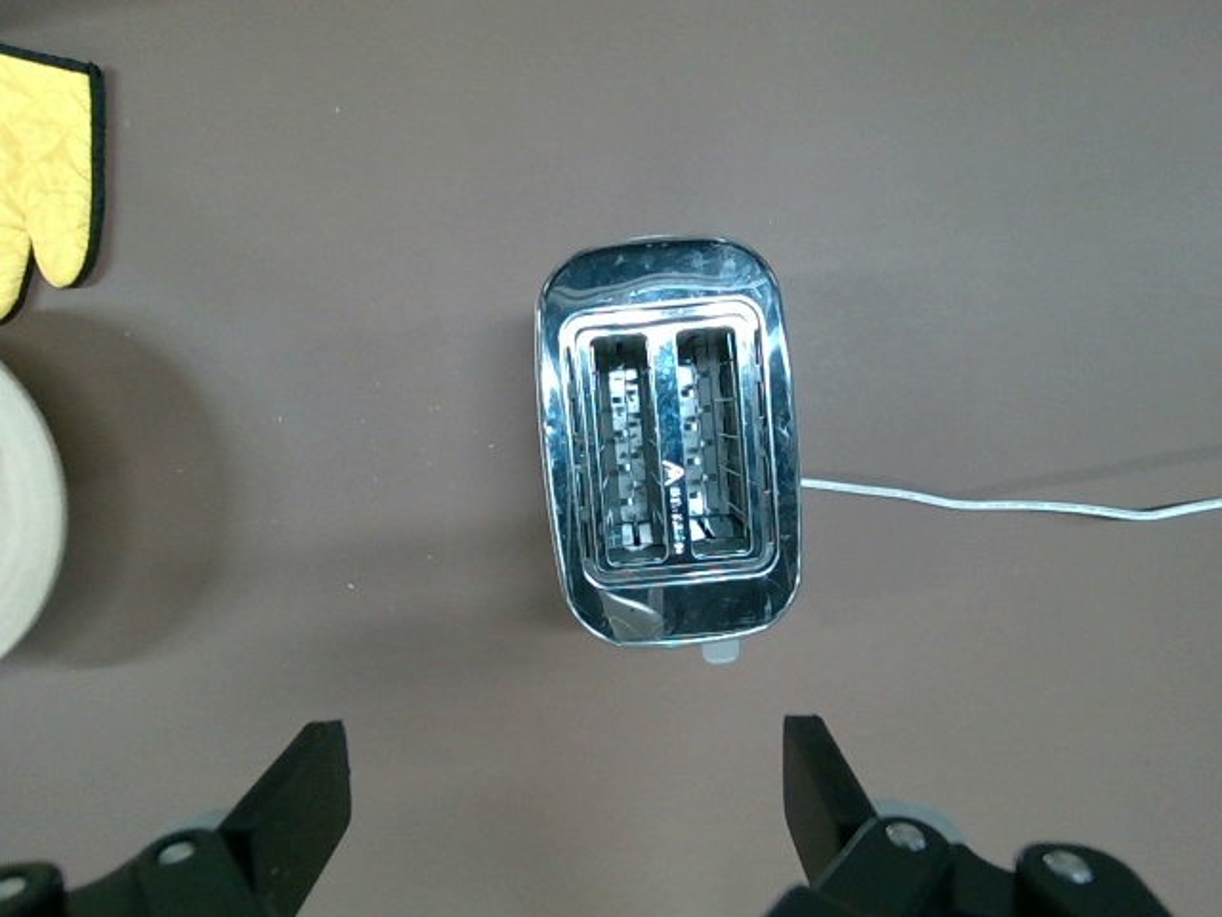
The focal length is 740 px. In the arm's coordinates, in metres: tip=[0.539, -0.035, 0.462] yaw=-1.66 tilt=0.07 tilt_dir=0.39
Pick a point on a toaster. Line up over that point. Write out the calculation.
Toaster: pixel (669, 465)
Where the gripper would land: (608, 532)
Gap right in the image: about 0.038 m
Gap up in the image: about 0.041 m
Image right, in the arm's axes = (cos(yaw), sin(yaw)) = (cos(-1.66), sin(-1.66)) = (-0.089, -0.996)
Image up, in the arm's axes = (-sin(yaw), cos(yaw)) = (0.996, -0.089)
Move = gap right * image right + gap up * image up = 0.038 * (-0.089, -0.996) + 0.041 * (0.996, -0.089) = (0.037, -0.041) m
New position = tip + move = (0.539, -0.035) + (0.037, -0.041) = (0.576, -0.076) m
Length of the move = sqrt(0.037^2 + (-0.041)^2) = 0.055 m
Already lined up (within 0.02 m)? 0.055 >= 0.02, so no
